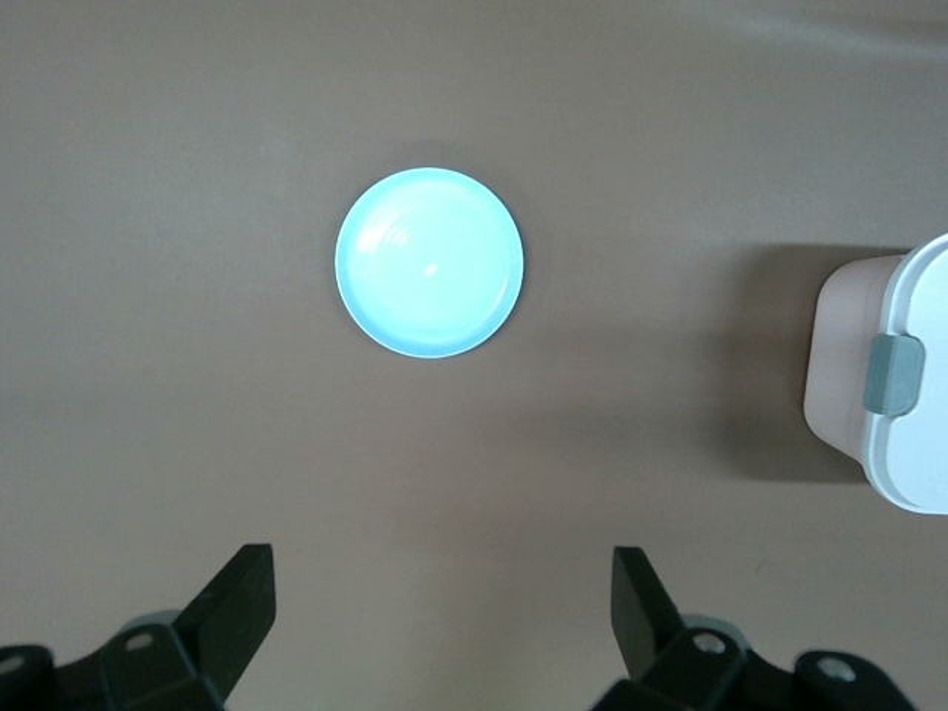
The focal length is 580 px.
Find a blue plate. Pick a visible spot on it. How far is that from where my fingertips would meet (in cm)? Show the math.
Where the fingertips would meet: at (442, 578), depth ≈ 16.4 cm
Blue plate: at (430, 251), depth ≈ 57.9 cm
Ahead = object depth − fingertip depth = 57.9 − 16.4 = 41.5 cm
Right of the fingertips ≈ -3.8 cm
Down from the fingertips ≈ -17.4 cm
Straight-line distance = √(ahead² + right² + down²) = √(41.5² + (-3.8)² + (-17.4)²) = 45.2 cm
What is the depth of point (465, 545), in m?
0.64
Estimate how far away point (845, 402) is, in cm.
53.5
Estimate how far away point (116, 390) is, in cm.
59.9
